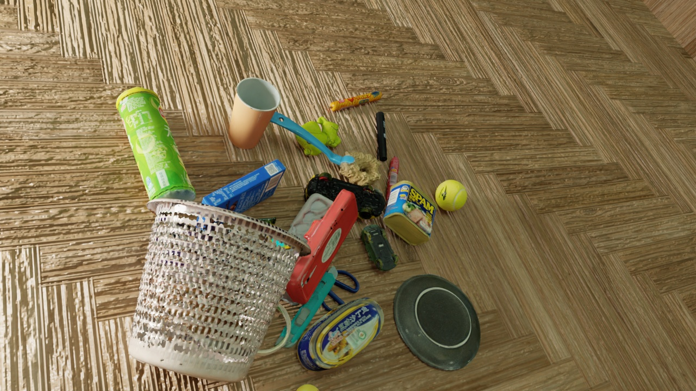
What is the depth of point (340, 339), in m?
0.75
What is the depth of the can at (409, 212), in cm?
96.2
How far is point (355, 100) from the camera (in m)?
1.11
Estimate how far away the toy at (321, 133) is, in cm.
101.1
